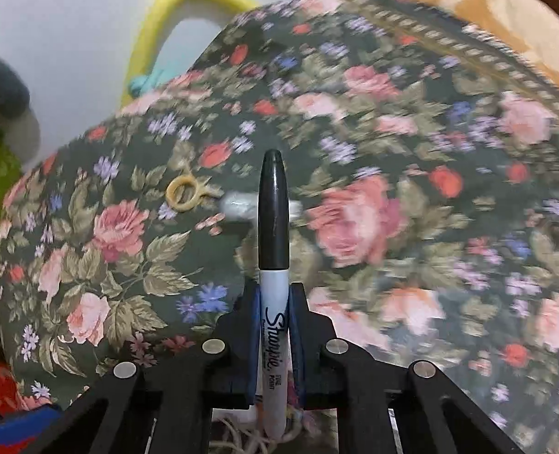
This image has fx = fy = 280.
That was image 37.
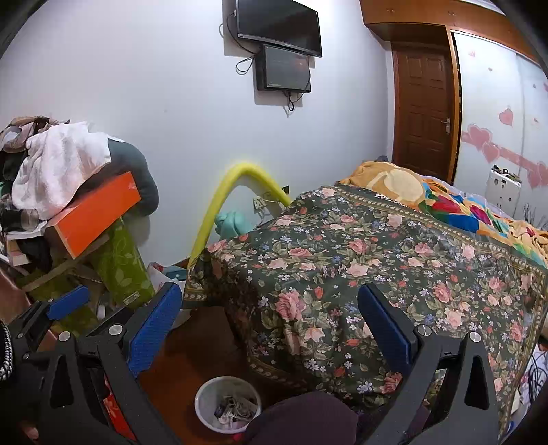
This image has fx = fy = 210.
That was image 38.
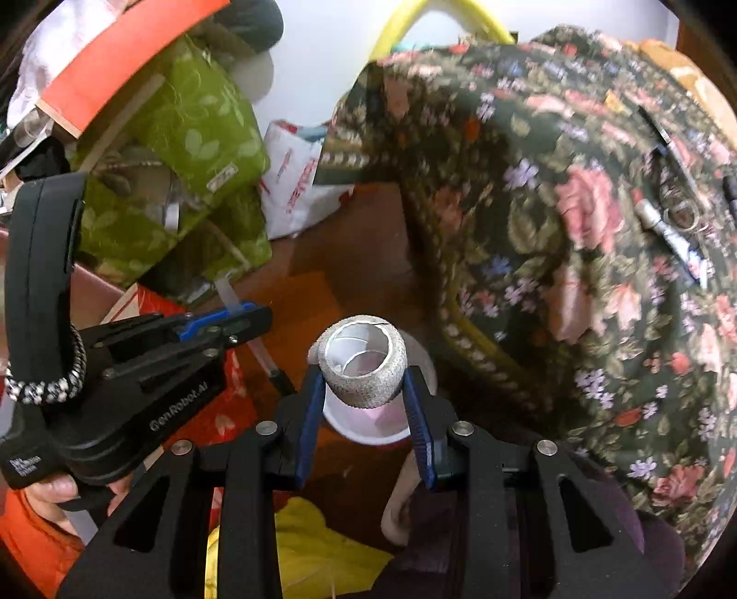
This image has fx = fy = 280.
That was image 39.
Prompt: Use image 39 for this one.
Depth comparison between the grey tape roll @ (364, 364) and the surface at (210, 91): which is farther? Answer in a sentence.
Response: The surface at (210, 91) is farther.

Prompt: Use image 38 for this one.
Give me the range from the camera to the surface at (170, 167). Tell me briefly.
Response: Close to 0.926 m.

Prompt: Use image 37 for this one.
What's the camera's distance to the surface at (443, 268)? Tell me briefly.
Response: 0.156 m or so.

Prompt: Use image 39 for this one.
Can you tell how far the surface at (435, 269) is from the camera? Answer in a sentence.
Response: That's 0.318 m.

